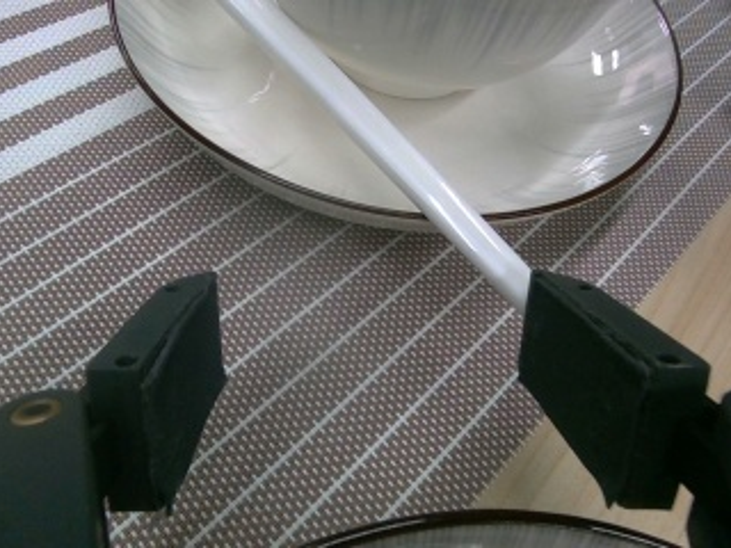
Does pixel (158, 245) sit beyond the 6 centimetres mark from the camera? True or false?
True
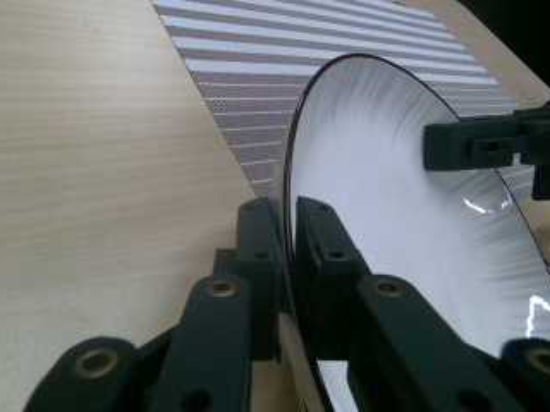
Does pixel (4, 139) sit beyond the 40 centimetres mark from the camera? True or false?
False
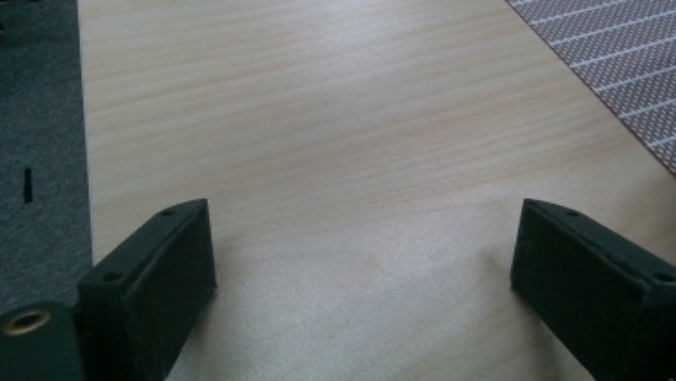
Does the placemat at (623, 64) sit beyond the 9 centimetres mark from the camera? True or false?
True
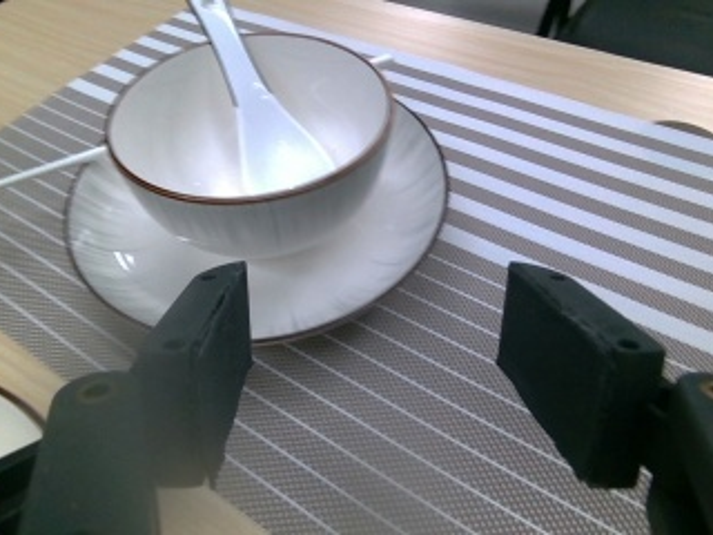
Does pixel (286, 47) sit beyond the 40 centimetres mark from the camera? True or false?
False
